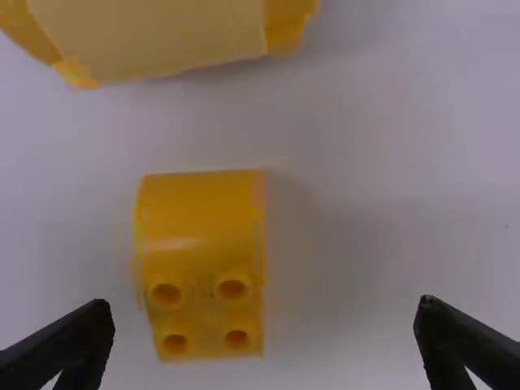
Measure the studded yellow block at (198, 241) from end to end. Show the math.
Physical size ≈ 5.2 cm
Opposite edges: (197, 173), (200, 358)
Apparent size = √((200 − 197)² + (358 − 173)²) = 185 px
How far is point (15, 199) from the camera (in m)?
0.091
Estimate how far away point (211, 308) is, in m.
0.081
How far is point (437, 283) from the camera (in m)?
0.111
